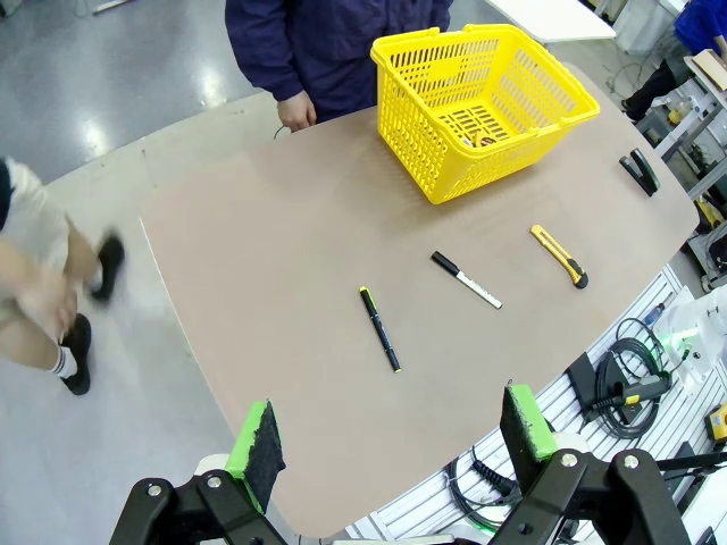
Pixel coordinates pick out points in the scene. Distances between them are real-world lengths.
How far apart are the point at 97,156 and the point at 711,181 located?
316.5cm

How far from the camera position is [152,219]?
0.602m

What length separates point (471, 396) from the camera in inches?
22.30

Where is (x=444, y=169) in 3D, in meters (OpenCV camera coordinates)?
(0.123, -0.155, 0.580)

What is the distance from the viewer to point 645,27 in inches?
103.62

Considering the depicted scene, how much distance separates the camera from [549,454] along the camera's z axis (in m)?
0.093

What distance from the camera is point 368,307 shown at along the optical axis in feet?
1.941

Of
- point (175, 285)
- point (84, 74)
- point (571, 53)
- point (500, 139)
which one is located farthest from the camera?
point (571, 53)

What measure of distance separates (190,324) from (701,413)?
1182 mm

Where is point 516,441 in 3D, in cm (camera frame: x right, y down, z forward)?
(4.8, 5.0, 11.3)

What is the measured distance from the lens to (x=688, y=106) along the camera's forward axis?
1.659 metres

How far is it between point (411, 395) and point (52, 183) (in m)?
1.934

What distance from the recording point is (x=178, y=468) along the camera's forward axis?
3.956 feet

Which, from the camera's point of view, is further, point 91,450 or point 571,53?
point 571,53

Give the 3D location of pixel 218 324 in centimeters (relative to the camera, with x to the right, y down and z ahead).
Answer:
(-19.9, 6.8, 55.5)

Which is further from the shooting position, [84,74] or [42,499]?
[84,74]

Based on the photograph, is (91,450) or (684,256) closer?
(91,450)

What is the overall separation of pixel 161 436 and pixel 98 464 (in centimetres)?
28.6

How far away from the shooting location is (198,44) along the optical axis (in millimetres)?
2041

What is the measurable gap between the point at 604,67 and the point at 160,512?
3809 millimetres

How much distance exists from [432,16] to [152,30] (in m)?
2.195

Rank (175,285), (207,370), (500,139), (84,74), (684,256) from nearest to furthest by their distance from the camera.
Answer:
1. (207,370)
2. (175,285)
3. (500,139)
4. (84,74)
5. (684,256)

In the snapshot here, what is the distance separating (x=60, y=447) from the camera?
1132 mm
